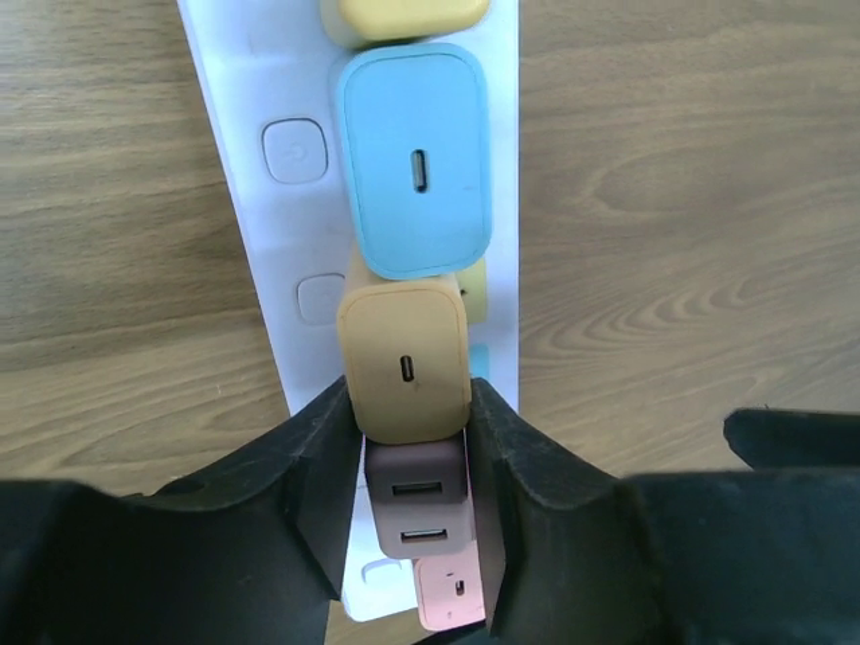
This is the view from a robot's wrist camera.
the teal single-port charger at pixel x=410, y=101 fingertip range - 0.08 m
